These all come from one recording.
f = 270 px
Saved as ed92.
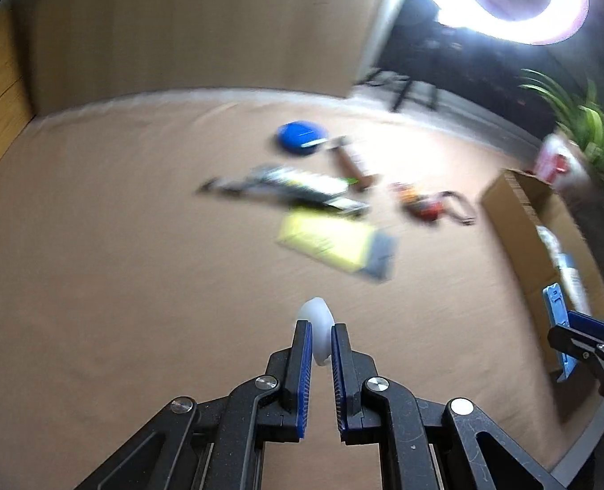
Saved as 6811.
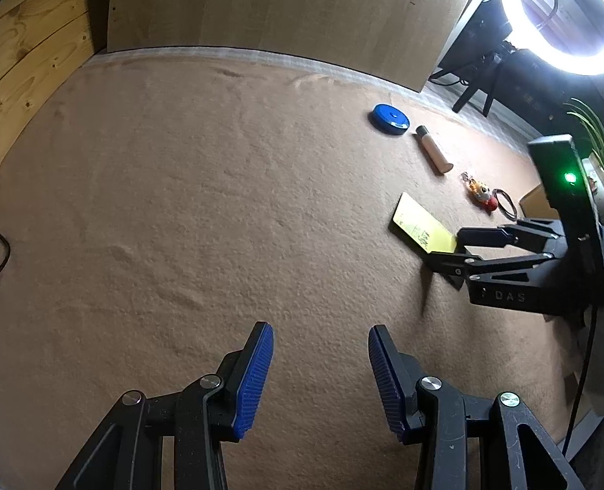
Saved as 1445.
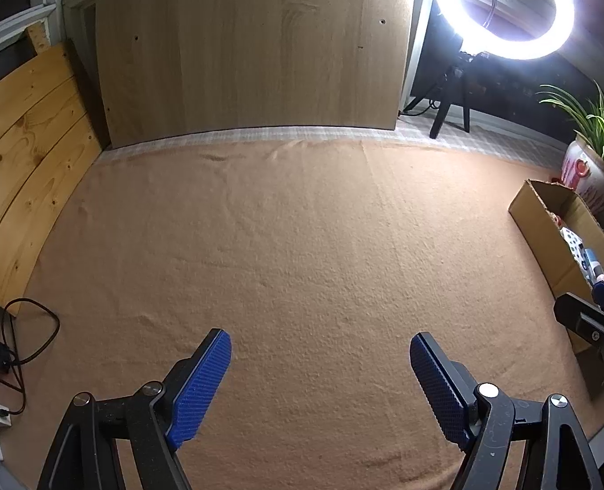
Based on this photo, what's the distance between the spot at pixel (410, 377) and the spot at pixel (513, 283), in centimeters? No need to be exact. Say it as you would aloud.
Nineteen centimetres.
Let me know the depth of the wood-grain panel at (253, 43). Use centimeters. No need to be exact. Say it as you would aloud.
Thirty-five centimetres.
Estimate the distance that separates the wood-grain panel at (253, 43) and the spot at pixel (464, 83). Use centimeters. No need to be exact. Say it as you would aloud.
Forty-one centimetres.
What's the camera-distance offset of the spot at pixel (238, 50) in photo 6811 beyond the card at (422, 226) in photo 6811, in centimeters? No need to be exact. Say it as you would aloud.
Nine centimetres.
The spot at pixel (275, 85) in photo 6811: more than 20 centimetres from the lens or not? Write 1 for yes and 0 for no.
1
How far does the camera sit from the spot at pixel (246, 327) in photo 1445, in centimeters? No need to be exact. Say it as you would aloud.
Twenty-three centimetres.
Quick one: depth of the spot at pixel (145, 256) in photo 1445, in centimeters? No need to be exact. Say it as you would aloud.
Twenty-seven centimetres.
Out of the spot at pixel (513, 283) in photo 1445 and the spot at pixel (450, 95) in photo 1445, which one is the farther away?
The spot at pixel (450, 95) in photo 1445.
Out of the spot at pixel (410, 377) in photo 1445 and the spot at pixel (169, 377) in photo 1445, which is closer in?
The spot at pixel (169, 377) in photo 1445.
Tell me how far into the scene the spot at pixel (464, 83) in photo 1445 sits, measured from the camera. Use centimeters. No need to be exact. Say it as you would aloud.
Forty-one centimetres.
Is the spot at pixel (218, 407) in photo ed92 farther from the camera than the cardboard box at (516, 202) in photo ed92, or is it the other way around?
The cardboard box at (516, 202) in photo ed92.
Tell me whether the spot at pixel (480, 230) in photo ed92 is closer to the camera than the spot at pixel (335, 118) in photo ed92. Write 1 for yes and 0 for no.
1
